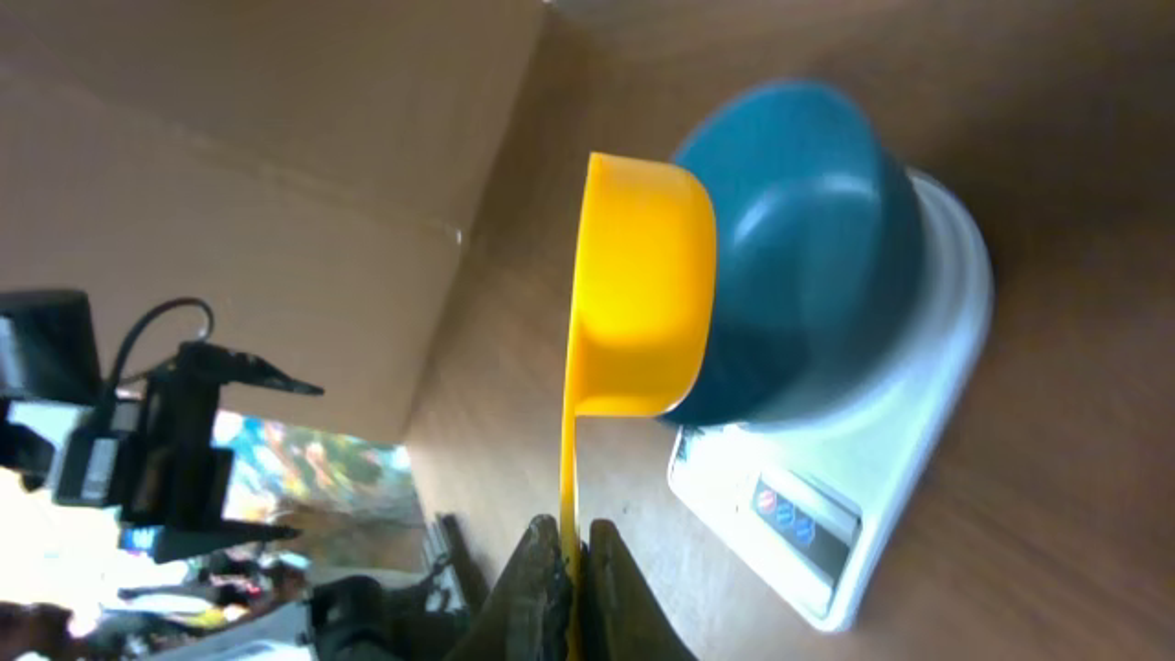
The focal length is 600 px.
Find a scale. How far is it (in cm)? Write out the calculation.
Location: (797, 485)
Edge pixels: (740, 556), (991, 275)
Size in pixels = sqrt((991 - 740)^2 + (556 - 275)^2) = 377 px
Real size ≈ 19.2 cm
Distance = focal length * real size / size in pixels = 600 * 19.2 / 377 = 30.6 cm
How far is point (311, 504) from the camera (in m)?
2.752
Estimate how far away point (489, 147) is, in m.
1.006
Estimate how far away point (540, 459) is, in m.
0.600
